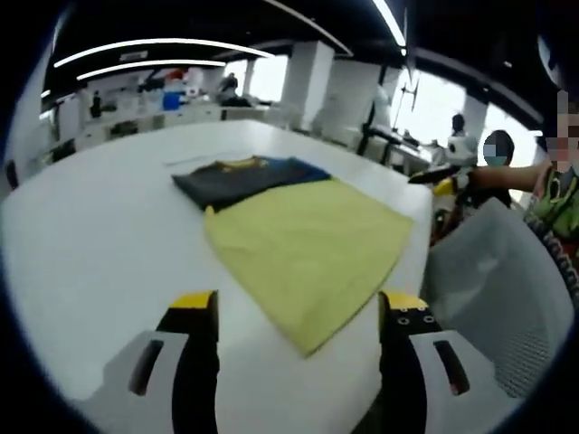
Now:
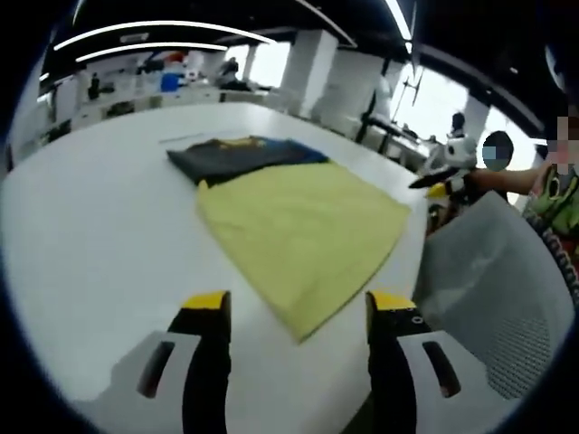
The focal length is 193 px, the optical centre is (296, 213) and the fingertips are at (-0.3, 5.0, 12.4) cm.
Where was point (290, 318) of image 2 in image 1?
[296, 335]
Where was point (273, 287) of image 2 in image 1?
[278, 307]
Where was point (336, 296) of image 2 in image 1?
[340, 313]
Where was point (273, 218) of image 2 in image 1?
[277, 240]
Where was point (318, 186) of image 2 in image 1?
[322, 205]
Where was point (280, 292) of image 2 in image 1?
[285, 312]
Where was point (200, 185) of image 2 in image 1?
[207, 211]
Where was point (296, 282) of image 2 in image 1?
[300, 302]
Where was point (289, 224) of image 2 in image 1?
[292, 245]
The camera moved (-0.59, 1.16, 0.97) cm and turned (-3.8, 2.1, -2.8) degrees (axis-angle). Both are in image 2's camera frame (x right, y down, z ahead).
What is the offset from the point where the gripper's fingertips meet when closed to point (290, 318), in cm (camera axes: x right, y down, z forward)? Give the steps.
Same point in image 1: (296, 335)
Lens distortion: too large to triangulate
Estimated depth ≈ 14.8 cm
Right of the camera ≈ -0.5 cm
Down from the camera ≈ 9.0 cm
From the fingertips = (right, down, depth) − fingertips = (-0.5, 9.0, 14.8) − (-0.3, 5.0, 12.4) = (-0.2, 4.0, 2.4) cm
Between the fingers? no
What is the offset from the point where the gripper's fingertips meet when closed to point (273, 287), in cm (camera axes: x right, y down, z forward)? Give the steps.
Same point in image 1: (278, 307)
Lens distortion: small
With the camera's turn undone = (278, 307) rotated by (3.8, -2.1, 2.8) degrees = (267, 291)
Disparity in x = 267 − 273 = -6 px, too small to triangulate
Estimated depth ≈ 17.0 cm
Right of the camera ≈ -2.2 cm
Down from the camera ≈ 6.9 cm
From the fingertips = (right, down, depth) − fingertips = (-2.2, 6.9, 17.0) − (-0.3, 5.0, 12.4) = (-1.9, 1.9, 4.6) cm
Between the fingers? no
